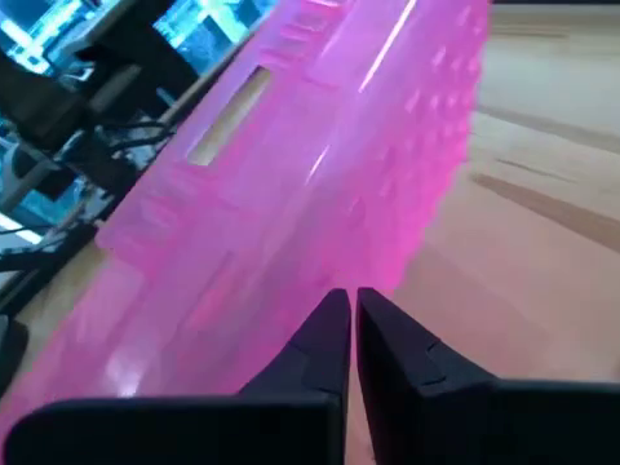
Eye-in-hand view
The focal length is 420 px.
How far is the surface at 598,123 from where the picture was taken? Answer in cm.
The depth is 22.0 centimeters.

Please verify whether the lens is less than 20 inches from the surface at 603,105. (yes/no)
yes

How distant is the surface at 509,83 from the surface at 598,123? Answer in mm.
75 millimeters

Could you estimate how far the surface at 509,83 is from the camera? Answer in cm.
27.9 centimeters.

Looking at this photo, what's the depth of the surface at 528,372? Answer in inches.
It's roughly 6.7 inches from the lens.

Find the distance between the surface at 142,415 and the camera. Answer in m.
About 0.034 meters.

